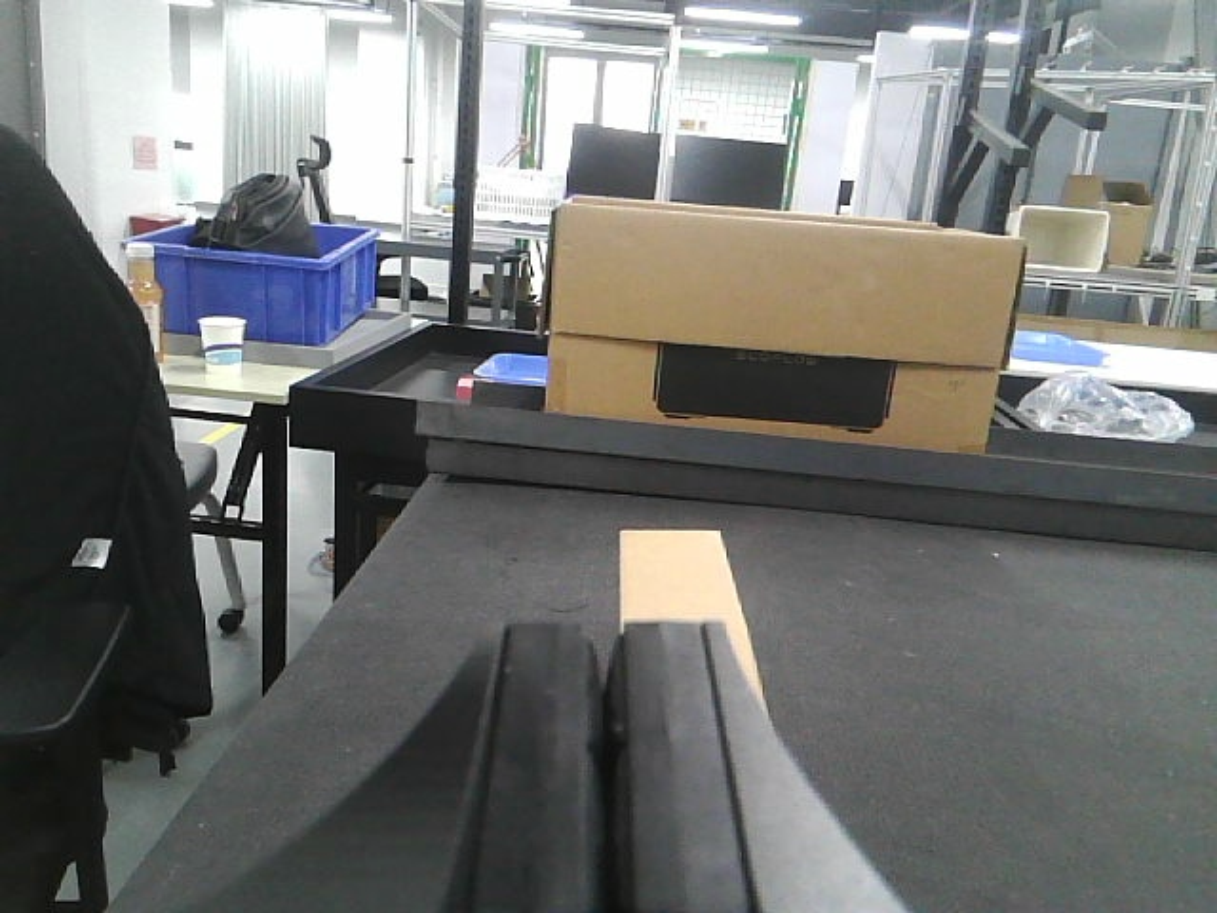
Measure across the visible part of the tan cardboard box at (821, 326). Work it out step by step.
True span ≈ 47.0 cm
Opposite edges: (551, 302), (1007, 344)
Span in the image = √((1007 − 551)² + (344 − 302)²) = 458 px
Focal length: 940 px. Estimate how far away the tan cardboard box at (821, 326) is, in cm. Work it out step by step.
Distance from the camera = focal length × true span ÷ span in the image = 940 × 47.0 ÷ 458 = 96.5 cm
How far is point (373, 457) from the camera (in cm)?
115.8
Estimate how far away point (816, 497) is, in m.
0.95
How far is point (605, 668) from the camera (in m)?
0.63
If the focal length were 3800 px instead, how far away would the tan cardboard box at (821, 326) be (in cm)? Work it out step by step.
Distance from the camera = focal length × true span ÷ span in the image = 3800 × 47.0 ÷ 458 = 390.0 cm
